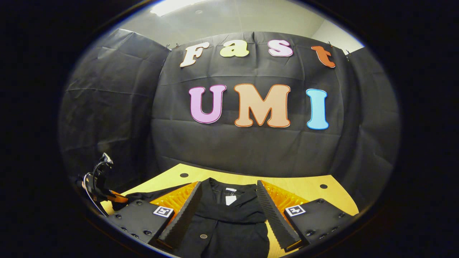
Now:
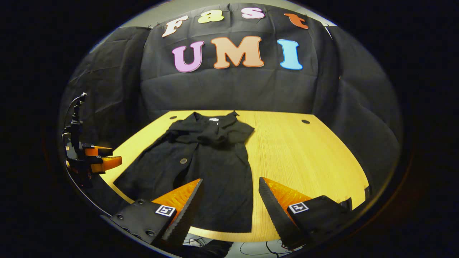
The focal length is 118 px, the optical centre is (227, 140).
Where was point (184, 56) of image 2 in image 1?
[202, 101]
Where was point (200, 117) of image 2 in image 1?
[215, 184]
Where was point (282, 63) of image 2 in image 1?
[308, 123]
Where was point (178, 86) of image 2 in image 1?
[192, 138]
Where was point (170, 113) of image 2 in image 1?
[180, 167]
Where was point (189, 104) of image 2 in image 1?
[203, 160]
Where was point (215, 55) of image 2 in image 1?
[238, 108]
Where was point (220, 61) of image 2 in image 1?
[243, 117]
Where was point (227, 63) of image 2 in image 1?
[250, 122]
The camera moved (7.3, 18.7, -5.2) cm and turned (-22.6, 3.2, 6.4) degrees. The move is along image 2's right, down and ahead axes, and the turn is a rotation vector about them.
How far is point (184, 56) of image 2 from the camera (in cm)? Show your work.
In image 1: (202, 101)
Lens distortion: too large to triangulate
Estimated depth: about 64.9 cm
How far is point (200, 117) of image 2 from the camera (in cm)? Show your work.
In image 1: (215, 184)
Lens distortion: too large to triangulate
Estimated depth: about 64.4 cm
